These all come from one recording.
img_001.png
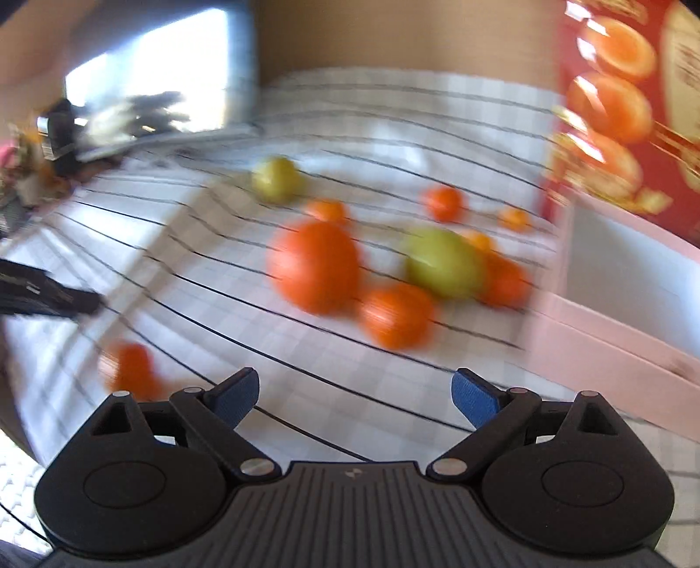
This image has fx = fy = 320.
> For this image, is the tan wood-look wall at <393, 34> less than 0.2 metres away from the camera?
no
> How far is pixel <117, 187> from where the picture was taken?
about 0.459 metres
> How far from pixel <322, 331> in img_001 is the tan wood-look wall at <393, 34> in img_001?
about 0.421 metres
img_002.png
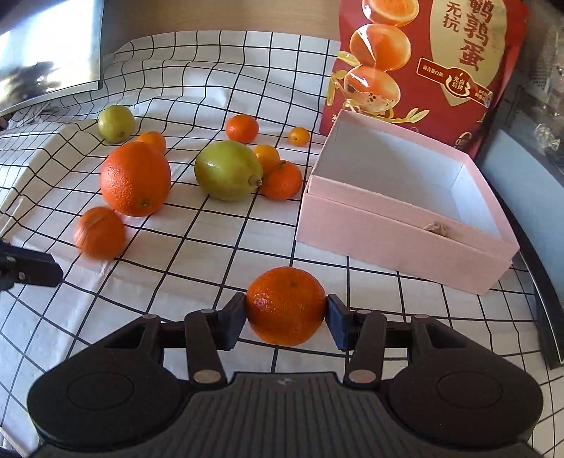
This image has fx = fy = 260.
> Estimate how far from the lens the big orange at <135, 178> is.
about 0.192 metres
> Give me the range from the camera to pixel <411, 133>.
about 0.311 metres
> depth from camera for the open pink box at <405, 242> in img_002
about 0.198 metres
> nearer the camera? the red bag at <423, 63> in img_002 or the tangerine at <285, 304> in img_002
the tangerine
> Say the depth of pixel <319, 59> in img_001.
about 0.420 metres
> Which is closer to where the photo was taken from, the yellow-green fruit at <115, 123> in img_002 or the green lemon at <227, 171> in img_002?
the green lemon
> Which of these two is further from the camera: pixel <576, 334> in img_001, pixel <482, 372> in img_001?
pixel <482, 372> in img_001
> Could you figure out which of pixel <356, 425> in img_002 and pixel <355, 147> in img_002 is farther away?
pixel <355, 147> in img_002
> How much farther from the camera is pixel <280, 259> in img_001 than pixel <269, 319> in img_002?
0.110 metres
